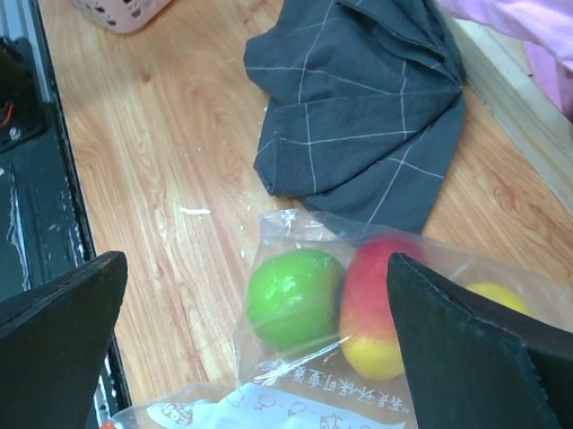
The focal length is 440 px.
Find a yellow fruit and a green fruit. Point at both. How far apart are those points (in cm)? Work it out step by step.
Yellow fruit: at (375, 359), depth ≈ 26.1 cm
Green fruit: at (293, 291), depth ≈ 30.0 cm
Offset in the image plane ≈ 5.8 cm
Depth offset = 30.0 - 26.1 = 3.9 cm
Distance = √(offset in the image plane² + depth offset²) = √(5.8² + 3.9²) = 7.0 cm
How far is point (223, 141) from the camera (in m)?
0.467
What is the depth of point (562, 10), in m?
0.186
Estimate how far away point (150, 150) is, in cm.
48.6
